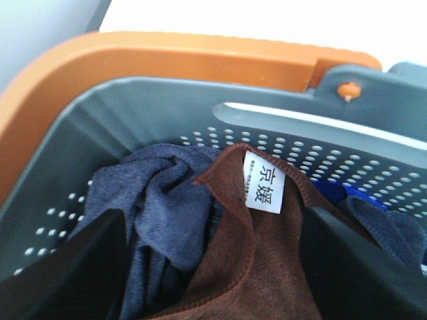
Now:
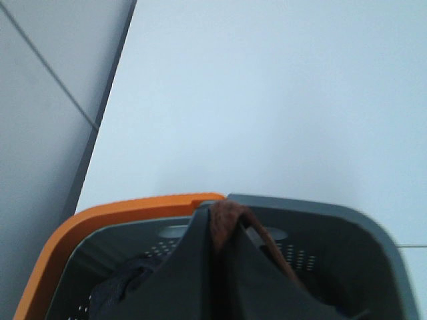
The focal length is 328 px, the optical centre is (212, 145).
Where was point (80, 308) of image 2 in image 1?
[72, 196]
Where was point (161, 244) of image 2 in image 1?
[211, 130]
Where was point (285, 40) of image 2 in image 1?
out of view
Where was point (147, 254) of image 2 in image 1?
[183, 140]
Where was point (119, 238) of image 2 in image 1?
[150, 104]
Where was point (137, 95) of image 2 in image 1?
out of view
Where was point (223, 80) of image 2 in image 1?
out of view
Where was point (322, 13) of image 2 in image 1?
out of view
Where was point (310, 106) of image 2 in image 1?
out of view
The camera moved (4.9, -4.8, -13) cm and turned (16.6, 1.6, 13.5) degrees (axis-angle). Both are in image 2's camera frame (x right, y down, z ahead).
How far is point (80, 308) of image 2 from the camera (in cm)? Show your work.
In image 1: (72, 196)
Lens distortion: small
Without the rotation = (72, 196) rotated by (-16.6, -1.6, -13.5) degrees = (75, 340)
Shift in y = 340 - 308 = 32 px
Pixels from centre = 340 - 145 = 195 px
Depth = (focal length * move down - pixels from centre * move ahead) / shift = (328 * (-4.8) - 195 * (-13)) / 32 = (-1574.4 - (-2535)) / 32 = 960.6 / 32 = 30.0 cm
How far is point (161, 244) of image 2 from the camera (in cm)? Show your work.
In image 1: (211, 130)
Lens distortion: small
Without the rotation = (211, 130) rotated by (-16.6, -1.6, -13.5) degrees = (210, 228)
Shift in x = 210 - 161 = 49 px
Pixels from centre = 210 - 212 = -2 px
Depth = (focal length * move right - pixels from centre * move ahead) / shift = (328 * 4.9 - (-2) * (-13)) / 49 = (1607.2 - 26) / 49 = 1581.2 / 49 = 32.3 cm
